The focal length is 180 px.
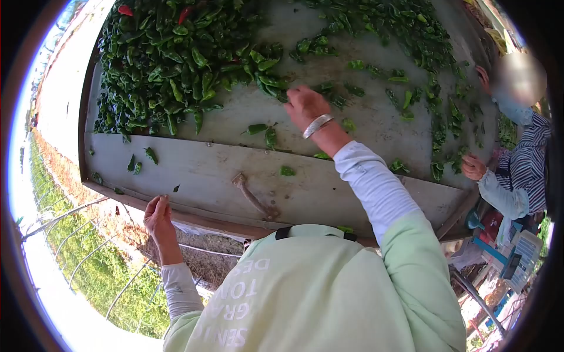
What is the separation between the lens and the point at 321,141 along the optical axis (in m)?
0.311

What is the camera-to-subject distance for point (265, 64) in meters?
0.346

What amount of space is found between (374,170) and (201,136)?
0.402 metres

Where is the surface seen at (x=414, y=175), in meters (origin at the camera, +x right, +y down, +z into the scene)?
(0.410, -0.006, 0.452)

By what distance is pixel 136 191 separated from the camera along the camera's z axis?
45.8 centimetres

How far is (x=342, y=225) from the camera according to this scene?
0.479 m

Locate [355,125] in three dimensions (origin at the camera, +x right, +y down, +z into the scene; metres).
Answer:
(0.180, -0.127, 0.410)

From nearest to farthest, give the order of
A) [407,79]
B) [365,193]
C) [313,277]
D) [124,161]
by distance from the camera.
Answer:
[313,277] → [365,193] → [407,79] → [124,161]

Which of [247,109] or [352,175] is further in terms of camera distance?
[247,109]

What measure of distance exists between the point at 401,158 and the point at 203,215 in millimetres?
596

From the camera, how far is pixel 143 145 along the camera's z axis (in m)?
0.414

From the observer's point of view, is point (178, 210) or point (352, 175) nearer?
point (352, 175)

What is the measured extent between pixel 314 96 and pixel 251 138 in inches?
7.42

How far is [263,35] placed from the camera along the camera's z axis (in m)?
0.346

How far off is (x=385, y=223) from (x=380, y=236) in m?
0.027

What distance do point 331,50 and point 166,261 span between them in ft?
2.048

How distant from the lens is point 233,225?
48.1cm

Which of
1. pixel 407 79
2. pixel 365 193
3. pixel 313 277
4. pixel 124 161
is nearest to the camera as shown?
pixel 313 277

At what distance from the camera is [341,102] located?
0.377m

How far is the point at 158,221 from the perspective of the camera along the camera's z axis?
1.024 feet

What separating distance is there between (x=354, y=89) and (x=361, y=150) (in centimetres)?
20.2

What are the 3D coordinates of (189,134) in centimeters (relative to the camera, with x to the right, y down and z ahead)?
(-24.7, -11.1, 41.9)

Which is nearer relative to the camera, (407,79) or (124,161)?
(407,79)
